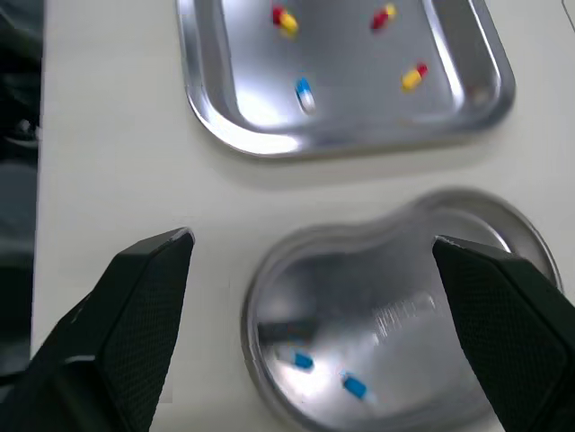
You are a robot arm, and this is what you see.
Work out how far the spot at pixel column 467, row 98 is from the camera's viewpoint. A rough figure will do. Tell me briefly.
The range from the camera to the spot at pixel column 467, row 98 is 0.24 meters.

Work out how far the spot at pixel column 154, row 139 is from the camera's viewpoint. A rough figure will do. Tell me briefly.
The range from the camera to the spot at pixel column 154, row 139 is 0.21 meters.

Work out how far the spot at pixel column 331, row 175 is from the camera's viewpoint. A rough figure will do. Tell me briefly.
The range from the camera to the spot at pixel column 331, row 175 is 0.21 meters.

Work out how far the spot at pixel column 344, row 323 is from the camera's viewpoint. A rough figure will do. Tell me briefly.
The range from the camera to the spot at pixel column 344, row 323 is 0.20 meters.

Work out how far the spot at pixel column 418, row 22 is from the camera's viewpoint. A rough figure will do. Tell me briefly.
The range from the camera to the spot at pixel column 418, row 22 is 0.26 meters.

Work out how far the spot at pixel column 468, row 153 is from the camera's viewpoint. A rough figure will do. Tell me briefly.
The range from the camera to the spot at pixel column 468, row 153 is 0.23 meters.

